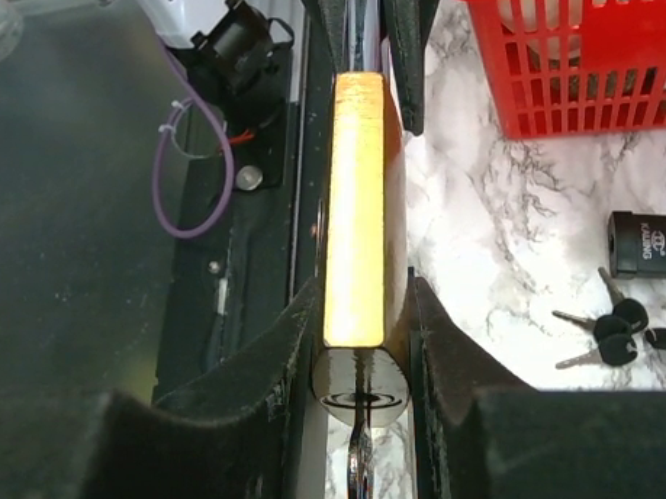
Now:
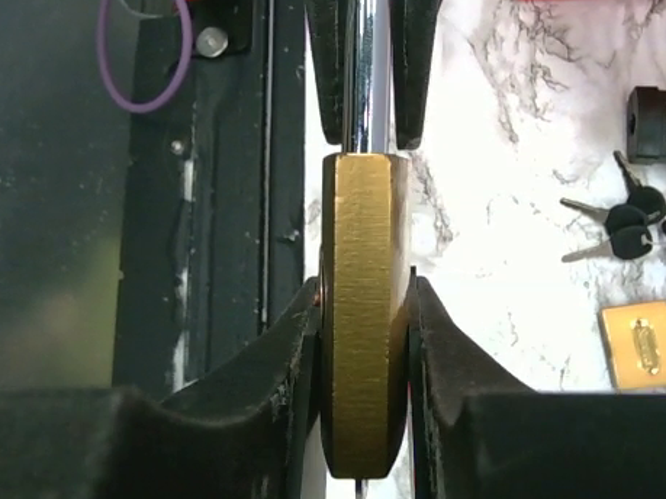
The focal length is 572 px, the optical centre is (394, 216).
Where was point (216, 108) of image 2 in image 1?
[250, 233]
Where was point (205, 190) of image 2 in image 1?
[236, 305]
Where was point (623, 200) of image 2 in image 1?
[608, 312]
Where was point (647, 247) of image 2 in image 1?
[633, 354]
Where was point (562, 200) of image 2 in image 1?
[554, 312]
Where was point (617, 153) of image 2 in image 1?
[601, 269]
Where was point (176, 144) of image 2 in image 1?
[213, 264]
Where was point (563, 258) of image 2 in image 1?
[557, 365]
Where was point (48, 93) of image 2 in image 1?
[107, 221]
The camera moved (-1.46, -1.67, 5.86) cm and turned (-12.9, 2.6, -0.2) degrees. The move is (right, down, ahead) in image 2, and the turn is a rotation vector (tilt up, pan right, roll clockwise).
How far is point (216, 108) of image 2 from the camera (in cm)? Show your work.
In image 1: (250, 233)
Lens distortion: small
Without the rotation = (250, 233) rotated by (12.9, -2.6, 0.2) degrees = (219, 102)
Disparity in y = 102 - 108 = -6 px, too small to triangulate
Estimated depth ≈ 50.3 cm
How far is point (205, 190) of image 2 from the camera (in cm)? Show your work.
In image 1: (236, 305)
Lens distortion: small
Without the rotation = (236, 305) rotated by (12.9, -2.6, 0.2) degrees = (209, 175)
Disparity in y = 175 - 190 = -15 px
Pixels from centre = 175 - 216 = -41 px
Depth = (focal length * move down - pixels from centre * move ahead) / disparity = (572 * (-1.67) - (-41) * 5.86) / (-15) = (-955.24 - (-240.26)) / (-15) = -714.98 / (-15) = 47.7 cm
